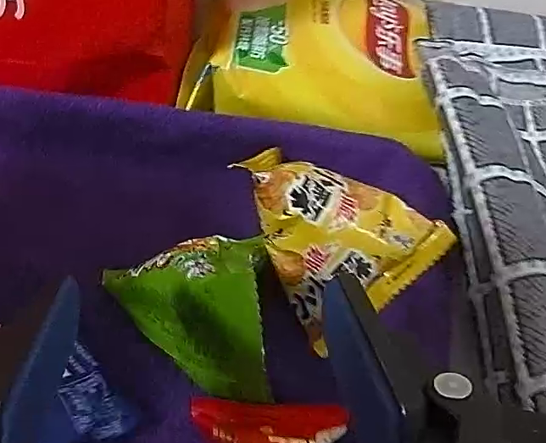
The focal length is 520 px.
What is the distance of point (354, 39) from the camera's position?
0.873 feet

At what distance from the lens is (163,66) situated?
0.756 feet

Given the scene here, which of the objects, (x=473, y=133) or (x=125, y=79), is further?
(x=125, y=79)

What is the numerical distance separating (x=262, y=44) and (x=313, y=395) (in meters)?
0.167

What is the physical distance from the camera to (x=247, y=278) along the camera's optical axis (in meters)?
0.149

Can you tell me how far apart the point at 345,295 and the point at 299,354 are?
0.363 feet

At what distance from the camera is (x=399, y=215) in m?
0.200

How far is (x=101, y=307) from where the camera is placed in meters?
0.207

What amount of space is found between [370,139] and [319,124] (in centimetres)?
2.8

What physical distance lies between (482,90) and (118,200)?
0.595 feet

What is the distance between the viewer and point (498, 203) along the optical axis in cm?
19.4

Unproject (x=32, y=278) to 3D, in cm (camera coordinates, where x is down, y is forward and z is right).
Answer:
(2.7, 20.9, -10.3)

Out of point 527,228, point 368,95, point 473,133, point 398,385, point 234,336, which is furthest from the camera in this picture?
point 368,95

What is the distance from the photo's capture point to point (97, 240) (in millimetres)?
224

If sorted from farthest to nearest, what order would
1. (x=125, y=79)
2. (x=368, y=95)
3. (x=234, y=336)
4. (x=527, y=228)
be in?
(x=368, y=95) > (x=125, y=79) > (x=527, y=228) > (x=234, y=336)

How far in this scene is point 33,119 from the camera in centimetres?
23.2

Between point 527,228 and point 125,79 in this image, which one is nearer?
point 527,228

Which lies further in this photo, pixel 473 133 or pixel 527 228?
pixel 473 133

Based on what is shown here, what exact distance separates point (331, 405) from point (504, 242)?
0.087 m

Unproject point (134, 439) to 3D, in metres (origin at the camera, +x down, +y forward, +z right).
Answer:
(0.083, 0.178, -0.049)

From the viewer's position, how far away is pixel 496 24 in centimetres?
26.7

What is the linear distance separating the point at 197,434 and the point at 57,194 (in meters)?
0.129

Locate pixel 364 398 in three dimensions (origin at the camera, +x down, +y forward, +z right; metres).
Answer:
(0.031, 0.086, 0.016)
